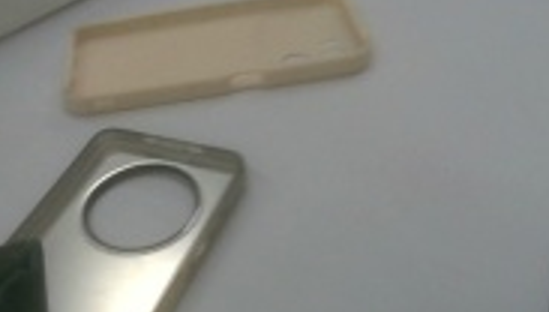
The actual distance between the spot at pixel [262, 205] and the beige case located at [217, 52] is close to 12.6 cm.
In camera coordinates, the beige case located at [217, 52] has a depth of 37.6 cm.
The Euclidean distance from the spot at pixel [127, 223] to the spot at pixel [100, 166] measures 4.5 cm.
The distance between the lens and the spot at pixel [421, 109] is 32.4 cm.
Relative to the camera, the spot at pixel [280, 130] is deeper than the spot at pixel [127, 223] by 4.2 cm.
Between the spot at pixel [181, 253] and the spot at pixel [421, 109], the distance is 13.9 cm.
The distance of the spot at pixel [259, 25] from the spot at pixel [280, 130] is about 9.9 cm.
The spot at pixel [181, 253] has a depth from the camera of 26.3 cm.
